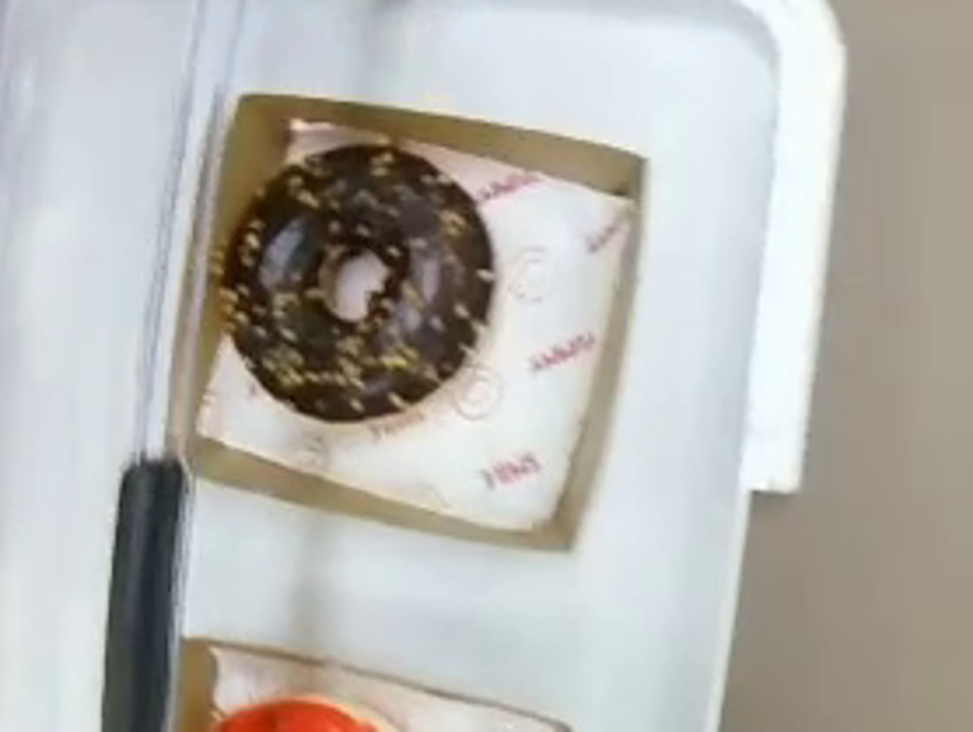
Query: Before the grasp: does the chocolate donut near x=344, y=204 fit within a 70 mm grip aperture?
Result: no
